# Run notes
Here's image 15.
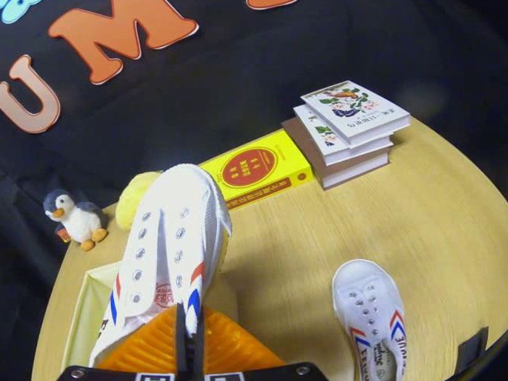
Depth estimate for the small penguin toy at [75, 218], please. 59.5 centimetres
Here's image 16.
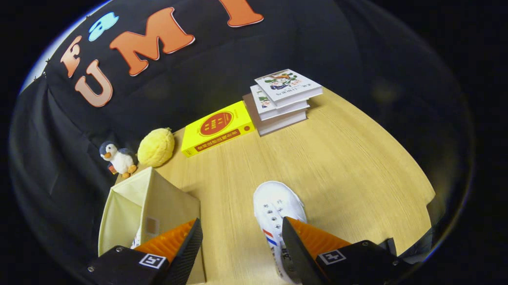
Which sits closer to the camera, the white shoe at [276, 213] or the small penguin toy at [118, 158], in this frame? the white shoe
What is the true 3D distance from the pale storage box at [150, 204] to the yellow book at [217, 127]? 37.0 centimetres
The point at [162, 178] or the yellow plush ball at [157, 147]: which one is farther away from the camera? the yellow plush ball at [157, 147]
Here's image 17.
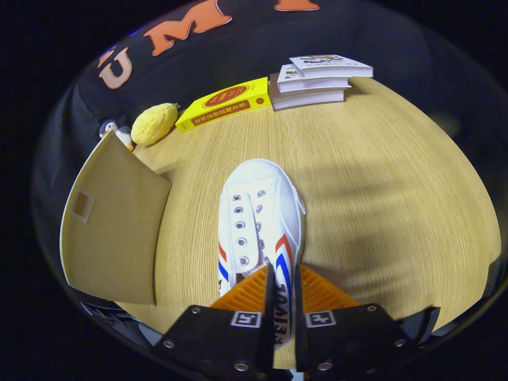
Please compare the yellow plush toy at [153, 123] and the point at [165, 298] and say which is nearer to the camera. the point at [165, 298]
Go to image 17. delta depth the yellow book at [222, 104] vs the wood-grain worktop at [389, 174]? 19.8 centimetres
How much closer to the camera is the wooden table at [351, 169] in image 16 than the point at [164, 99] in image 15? 37.6 centimetres
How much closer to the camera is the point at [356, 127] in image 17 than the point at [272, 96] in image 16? 21.0 centimetres
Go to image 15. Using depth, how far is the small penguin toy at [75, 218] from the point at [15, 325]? 66.7 centimetres
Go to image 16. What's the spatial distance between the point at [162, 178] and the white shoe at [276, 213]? 22.6 centimetres
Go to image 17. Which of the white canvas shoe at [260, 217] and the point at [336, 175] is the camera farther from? the point at [336, 175]
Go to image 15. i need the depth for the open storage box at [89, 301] 28.4 centimetres
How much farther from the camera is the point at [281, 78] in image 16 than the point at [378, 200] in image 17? 38.0 centimetres
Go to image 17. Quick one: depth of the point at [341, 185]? 19.3 centimetres
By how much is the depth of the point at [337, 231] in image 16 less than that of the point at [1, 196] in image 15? 46.6 centimetres
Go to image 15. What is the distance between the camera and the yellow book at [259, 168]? 55.4 centimetres
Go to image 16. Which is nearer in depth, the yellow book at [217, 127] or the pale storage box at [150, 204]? the pale storage box
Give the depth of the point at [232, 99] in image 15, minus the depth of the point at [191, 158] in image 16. 20.3 centimetres
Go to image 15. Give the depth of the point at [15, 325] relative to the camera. 51.1 centimetres
